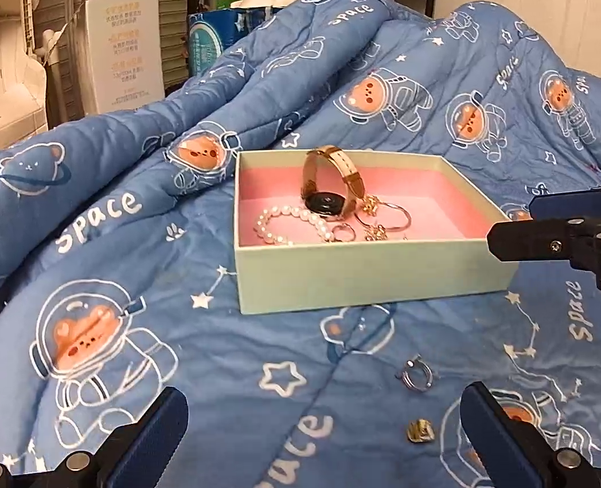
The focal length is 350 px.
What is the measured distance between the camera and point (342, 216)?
29.4cm

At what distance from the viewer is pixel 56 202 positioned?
0.21 metres

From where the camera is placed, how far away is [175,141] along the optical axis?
318 mm

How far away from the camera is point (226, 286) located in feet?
0.73

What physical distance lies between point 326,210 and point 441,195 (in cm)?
12.3

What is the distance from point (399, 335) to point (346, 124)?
0.26m

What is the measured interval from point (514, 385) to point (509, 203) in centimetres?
25.9

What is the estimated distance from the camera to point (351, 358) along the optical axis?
18.6cm

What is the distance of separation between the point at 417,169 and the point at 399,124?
0.286 feet

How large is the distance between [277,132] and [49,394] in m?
0.31

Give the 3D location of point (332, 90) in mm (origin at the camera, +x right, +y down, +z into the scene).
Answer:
(40, -205, 434)

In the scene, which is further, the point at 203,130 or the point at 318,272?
the point at 203,130

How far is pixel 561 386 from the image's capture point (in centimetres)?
16.1

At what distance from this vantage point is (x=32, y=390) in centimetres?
14.1

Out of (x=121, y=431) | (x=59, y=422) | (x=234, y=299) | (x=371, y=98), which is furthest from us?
(x=371, y=98)

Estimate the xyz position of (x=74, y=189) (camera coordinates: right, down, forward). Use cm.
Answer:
(-17.0, -4.6, 22.4)

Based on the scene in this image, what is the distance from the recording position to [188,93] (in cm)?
35.4

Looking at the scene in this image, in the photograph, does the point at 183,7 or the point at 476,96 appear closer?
the point at 476,96

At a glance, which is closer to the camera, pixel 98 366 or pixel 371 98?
pixel 98 366

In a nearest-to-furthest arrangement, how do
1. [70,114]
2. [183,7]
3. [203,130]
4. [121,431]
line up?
[121,431] < [203,130] < [70,114] < [183,7]

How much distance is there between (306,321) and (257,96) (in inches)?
9.60

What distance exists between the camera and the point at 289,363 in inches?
7.00

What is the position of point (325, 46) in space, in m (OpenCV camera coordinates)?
(0.025, -0.234, 0.368)
